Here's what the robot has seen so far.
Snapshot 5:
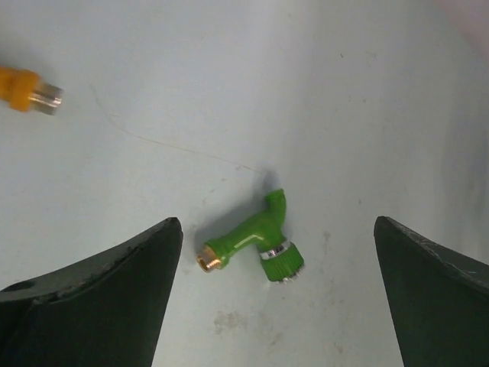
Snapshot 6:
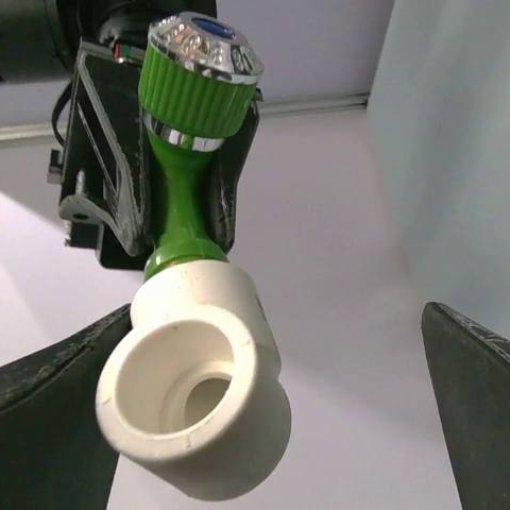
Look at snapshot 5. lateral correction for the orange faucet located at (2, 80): 16.9 centimeters left
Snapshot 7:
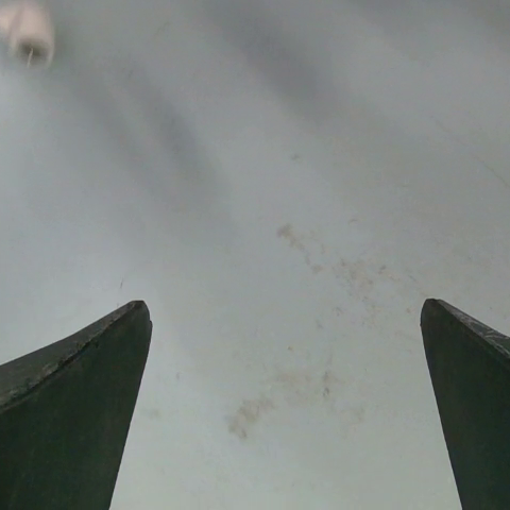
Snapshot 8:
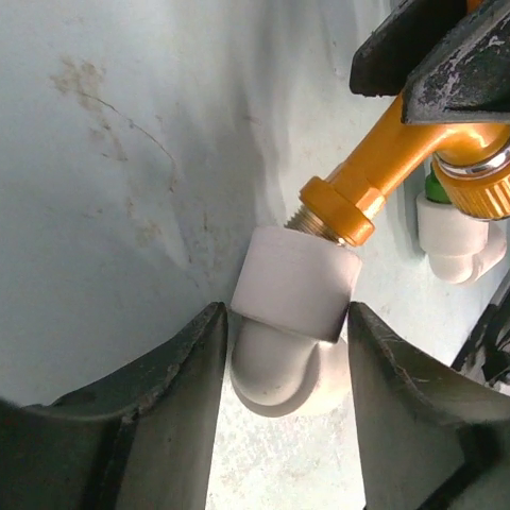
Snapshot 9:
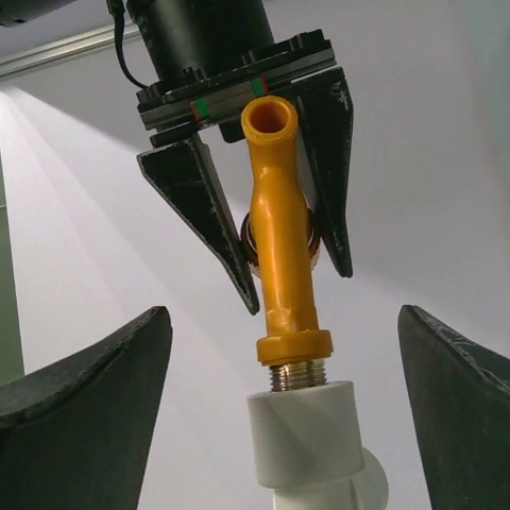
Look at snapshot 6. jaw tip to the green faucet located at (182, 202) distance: 5.0 centimeters
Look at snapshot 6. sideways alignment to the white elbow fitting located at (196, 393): 1.9 centimeters left
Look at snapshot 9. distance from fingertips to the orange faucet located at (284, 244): 2.8 centimeters
